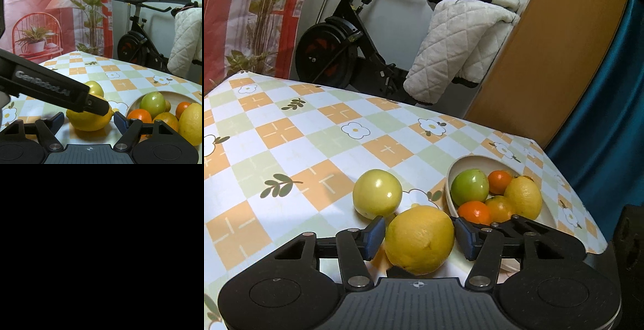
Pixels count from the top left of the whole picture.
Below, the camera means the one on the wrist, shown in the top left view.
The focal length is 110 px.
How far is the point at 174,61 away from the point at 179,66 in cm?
4.1

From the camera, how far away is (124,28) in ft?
4.650

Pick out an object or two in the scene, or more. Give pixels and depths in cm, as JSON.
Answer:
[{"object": "lemon", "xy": [89, 121], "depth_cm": 13.0}]

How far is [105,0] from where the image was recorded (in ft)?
2.770

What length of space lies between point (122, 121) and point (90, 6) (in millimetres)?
993

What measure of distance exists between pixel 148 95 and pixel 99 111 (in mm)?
98

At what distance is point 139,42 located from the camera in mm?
1035

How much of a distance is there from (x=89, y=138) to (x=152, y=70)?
33.4cm

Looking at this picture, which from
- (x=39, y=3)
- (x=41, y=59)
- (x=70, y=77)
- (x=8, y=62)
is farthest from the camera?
(x=41, y=59)

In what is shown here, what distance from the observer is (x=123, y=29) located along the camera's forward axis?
4.641 feet

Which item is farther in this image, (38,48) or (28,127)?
(38,48)

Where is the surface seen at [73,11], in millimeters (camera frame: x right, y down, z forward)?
(-207, -581, 769)

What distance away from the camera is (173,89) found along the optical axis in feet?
0.871

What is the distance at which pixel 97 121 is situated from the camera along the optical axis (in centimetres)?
13.1

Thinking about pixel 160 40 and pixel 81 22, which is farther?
pixel 160 40

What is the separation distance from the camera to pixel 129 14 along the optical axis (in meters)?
1.333

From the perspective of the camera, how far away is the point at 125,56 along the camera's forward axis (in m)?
1.294

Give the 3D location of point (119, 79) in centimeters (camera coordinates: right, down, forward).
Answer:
(5.1, -0.6, 30.7)
